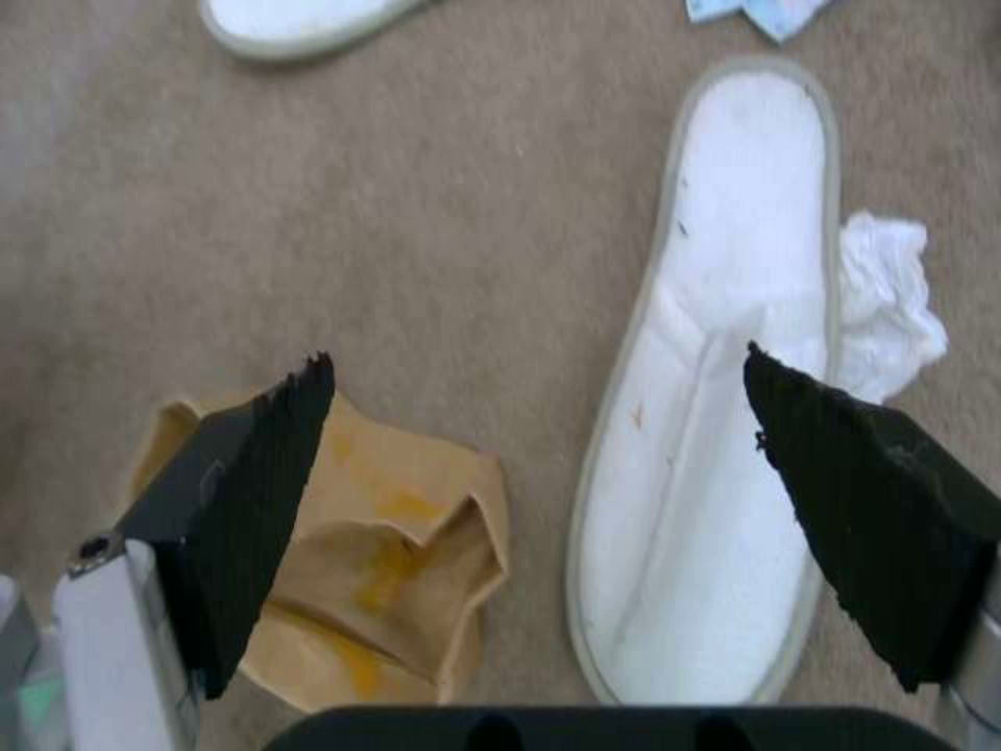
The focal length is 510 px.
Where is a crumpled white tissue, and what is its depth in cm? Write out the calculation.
Position in the image: (887, 304)
Edge pixels: (841, 306), (929, 308)
Span in pixels = √((929 - 841)² + (308 - 306)²) = 88 px
Physical span ≈ 4.1 cm
Depth = focal length · physical span / span in pixels = 510 · 4.1 / 88 = 23.8 cm
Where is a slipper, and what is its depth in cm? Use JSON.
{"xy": [709, 417], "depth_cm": 22.7}
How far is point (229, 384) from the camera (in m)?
0.31
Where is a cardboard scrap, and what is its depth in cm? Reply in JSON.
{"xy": [365, 564], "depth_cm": 25.7}
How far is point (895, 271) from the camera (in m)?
0.24
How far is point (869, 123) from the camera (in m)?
0.30
